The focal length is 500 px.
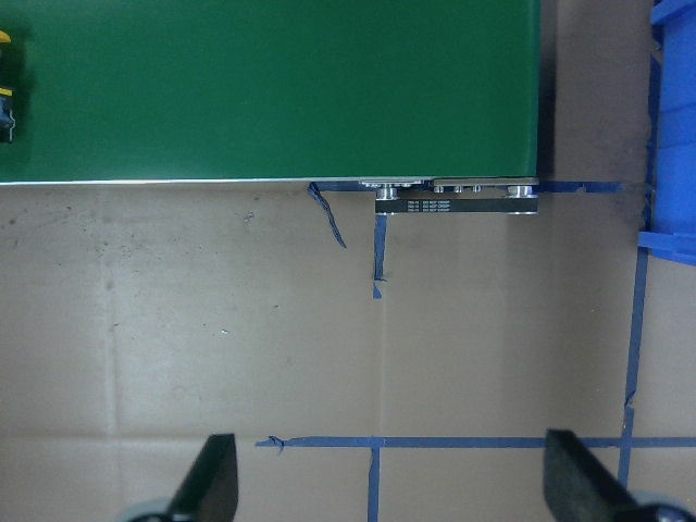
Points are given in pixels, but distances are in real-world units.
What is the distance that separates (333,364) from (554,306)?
20.9 centimetres

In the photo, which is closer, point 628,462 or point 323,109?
point 323,109

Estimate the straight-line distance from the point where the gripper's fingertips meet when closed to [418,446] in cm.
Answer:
34.0

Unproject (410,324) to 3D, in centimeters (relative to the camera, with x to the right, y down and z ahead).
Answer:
(5.1, 6.1, 46.1)

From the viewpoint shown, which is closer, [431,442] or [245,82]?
[245,82]

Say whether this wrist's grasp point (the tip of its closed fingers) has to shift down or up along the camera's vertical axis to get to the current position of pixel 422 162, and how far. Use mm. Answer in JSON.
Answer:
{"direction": "up", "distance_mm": 131}

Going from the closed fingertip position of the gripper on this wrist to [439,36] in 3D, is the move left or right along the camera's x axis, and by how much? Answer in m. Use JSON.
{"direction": "right", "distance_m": 0.052}

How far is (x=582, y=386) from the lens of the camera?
1.535 feet

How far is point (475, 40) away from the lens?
1.205 feet

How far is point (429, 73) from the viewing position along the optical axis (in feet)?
1.212

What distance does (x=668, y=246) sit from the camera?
0.404m

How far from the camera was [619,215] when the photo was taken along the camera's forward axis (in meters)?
0.449

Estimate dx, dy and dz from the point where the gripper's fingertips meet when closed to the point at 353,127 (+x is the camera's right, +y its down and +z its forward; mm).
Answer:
(-11, -156, 213)

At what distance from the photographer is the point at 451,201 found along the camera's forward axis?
0.387 metres

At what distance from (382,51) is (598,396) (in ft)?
1.193

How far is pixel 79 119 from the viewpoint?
37.1 centimetres

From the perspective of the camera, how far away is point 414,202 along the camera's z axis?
0.396 metres

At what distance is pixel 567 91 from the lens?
436mm

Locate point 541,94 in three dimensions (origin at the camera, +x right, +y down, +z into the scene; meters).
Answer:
(0.162, -0.142, 0.436)

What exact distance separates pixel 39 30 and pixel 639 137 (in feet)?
1.610

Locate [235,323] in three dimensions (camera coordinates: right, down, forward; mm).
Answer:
(-109, 60, 460)

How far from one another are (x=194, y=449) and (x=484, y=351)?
0.288 meters

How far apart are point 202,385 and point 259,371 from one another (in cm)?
5.5

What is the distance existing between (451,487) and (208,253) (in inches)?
12.51
